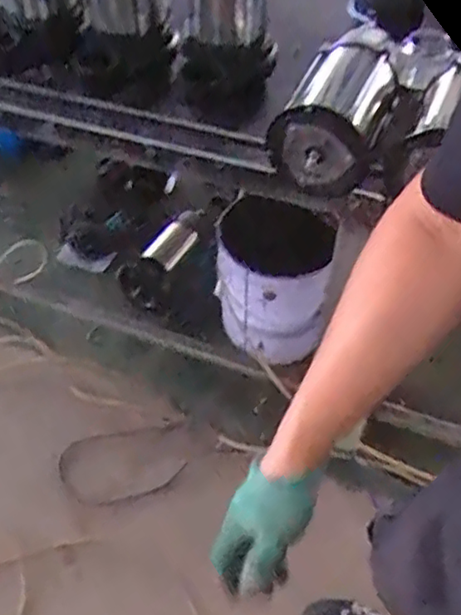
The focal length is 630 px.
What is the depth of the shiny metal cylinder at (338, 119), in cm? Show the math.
Edge pixels: (385, 54), (297, 187)
Actual size ≈ 22.7 cm
Size in pixels = √((385 - 297)² + (187 - 54)²) = 159 px
Depth = focal length · actual size / size in pixels = 630 · 22.7 / 159 = 89.9 cm
